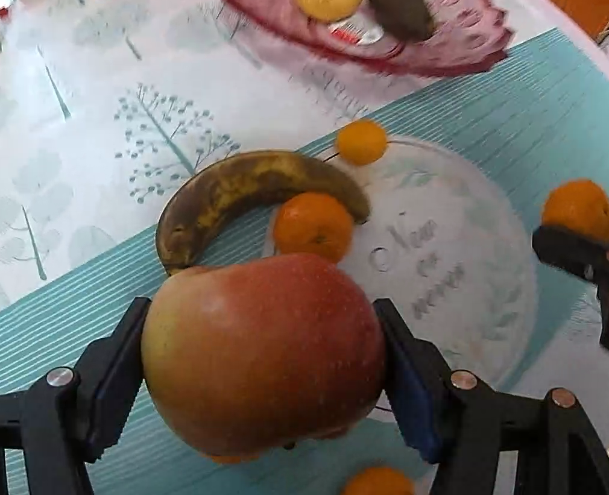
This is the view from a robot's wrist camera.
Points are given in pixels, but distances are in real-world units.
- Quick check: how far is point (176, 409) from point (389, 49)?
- About 34.5 cm.
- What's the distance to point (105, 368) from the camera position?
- It's roughly 7.3 cm from the lens.
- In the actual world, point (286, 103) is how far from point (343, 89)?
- They're about 5.3 cm apart.
